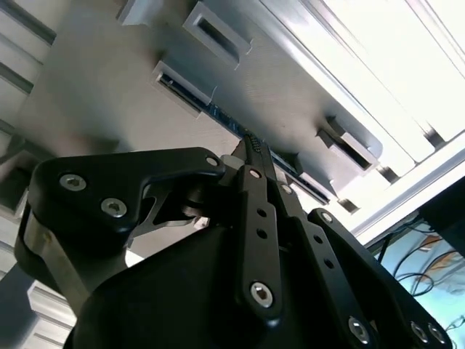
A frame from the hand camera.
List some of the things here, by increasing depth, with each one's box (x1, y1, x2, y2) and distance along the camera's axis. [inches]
metal slot bracket: [183, 2, 251, 70]; 5.9 in
metal slot bracket: [152, 60, 217, 119]; 6.4 in
metal slot bracket: [318, 118, 379, 175]; 7.2 in
black cable: [378, 233, 393, 264]; 43.3 in

